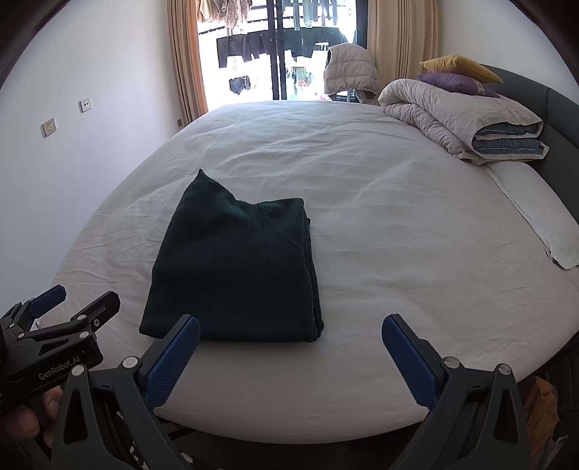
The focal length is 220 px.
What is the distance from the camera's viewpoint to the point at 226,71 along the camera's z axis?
8.495 feet

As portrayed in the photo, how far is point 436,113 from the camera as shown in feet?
2.734

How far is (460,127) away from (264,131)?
0.918 metres

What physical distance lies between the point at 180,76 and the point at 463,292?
3559 mm

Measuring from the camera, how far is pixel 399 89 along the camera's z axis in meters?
1.100

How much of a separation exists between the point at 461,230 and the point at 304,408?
0.518 meters

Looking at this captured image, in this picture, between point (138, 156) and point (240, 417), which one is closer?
point (240, 417)

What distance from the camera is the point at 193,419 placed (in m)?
0.195

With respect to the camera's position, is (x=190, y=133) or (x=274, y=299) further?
(x=190, y=133)

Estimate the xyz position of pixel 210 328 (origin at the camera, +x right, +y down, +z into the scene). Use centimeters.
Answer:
(-9.5, 9.4, 24.7)

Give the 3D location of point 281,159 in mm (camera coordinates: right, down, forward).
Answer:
(-23, -274, 636)

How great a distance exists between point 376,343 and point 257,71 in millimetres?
3755

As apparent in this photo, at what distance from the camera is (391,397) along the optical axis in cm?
21.0

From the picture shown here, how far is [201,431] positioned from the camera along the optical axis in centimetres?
19.5

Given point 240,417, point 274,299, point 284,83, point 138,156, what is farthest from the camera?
point 284,83

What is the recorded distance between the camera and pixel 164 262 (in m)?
0.298

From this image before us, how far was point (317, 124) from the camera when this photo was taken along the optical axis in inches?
35.64

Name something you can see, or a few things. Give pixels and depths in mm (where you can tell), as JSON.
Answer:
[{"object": "white pillow", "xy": [543, 217]}, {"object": "rolled grey duvet", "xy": [460, 119], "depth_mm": 679}]
